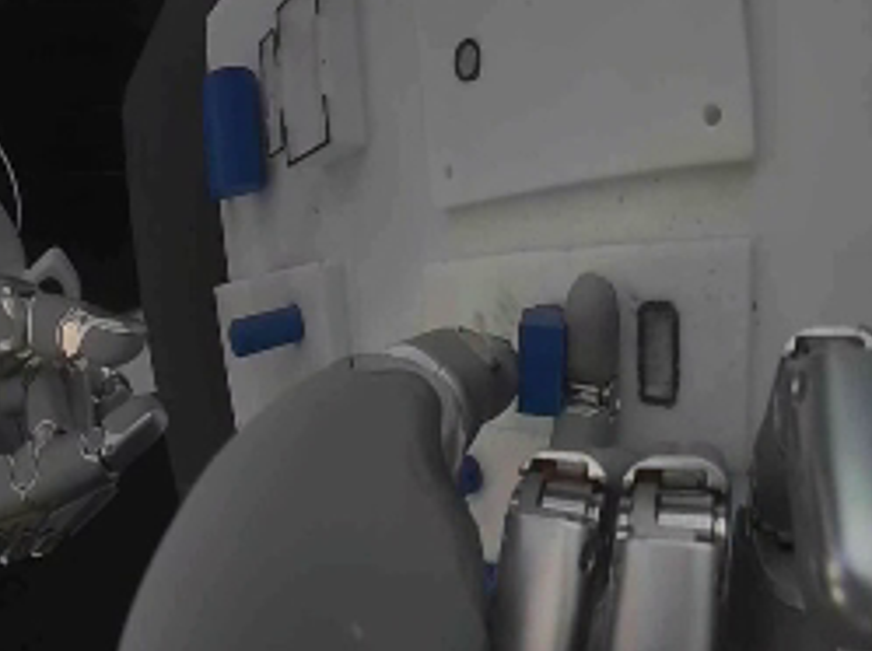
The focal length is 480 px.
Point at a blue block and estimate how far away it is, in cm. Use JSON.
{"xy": [236, 162], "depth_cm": 24.2}
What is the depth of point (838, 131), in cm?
8.7
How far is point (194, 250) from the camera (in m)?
0.38
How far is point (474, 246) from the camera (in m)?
0.17
